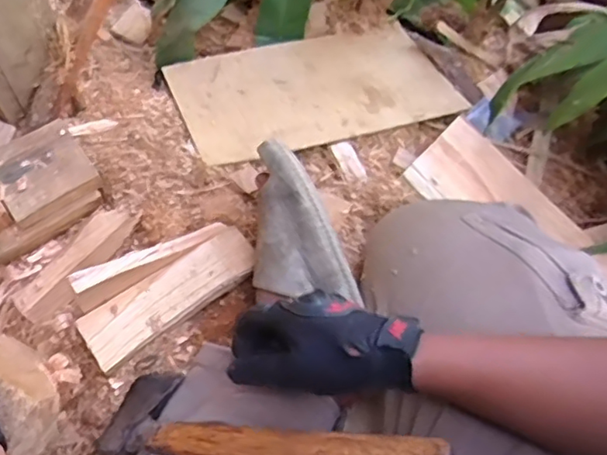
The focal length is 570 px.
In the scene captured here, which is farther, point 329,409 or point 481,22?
point 481,22

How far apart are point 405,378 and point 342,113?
477mm

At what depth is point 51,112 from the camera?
2.166 ft

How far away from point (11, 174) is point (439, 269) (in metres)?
0.461

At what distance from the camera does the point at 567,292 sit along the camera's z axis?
0.555 metres

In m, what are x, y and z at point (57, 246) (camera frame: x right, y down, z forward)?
(-0.291, 0.022, 0.637)

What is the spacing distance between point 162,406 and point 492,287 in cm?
33.4

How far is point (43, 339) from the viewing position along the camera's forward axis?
58.6cm

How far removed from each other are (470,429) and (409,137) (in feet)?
1.575

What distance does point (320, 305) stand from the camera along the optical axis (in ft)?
1.669

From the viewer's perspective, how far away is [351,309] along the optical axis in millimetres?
513

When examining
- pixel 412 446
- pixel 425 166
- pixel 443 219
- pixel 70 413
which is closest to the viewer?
pixel 412 446

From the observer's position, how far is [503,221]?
62.7 centimetres

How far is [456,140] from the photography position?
2.852ft

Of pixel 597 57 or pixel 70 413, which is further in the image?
pixel 597 57

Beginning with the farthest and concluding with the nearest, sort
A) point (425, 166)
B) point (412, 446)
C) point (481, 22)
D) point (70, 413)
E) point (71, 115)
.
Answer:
1. point (481, 22)
2. point (425, 166)
3. point (71, 115)
4. point (70, 413)
5. point (412, 446)

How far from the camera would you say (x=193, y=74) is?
0.861m

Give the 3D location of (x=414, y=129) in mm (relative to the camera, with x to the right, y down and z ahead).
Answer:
(148, -138, 880)

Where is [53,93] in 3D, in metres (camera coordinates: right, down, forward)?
(-0.297, -0.160, 0.648)

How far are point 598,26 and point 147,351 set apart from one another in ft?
1.947

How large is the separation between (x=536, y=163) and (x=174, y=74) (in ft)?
1.768

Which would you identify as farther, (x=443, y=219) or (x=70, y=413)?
(x=443, y=219)

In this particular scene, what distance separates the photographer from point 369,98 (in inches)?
34.61
